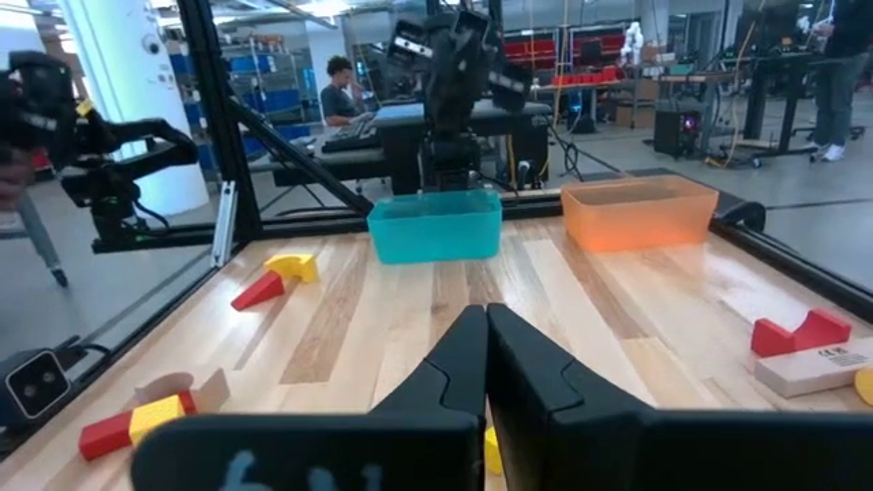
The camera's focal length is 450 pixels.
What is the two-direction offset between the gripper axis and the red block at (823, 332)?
30.3 centimeters to the right; 13.6 centimeters down.

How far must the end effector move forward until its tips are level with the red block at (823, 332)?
22.0 centimeters.

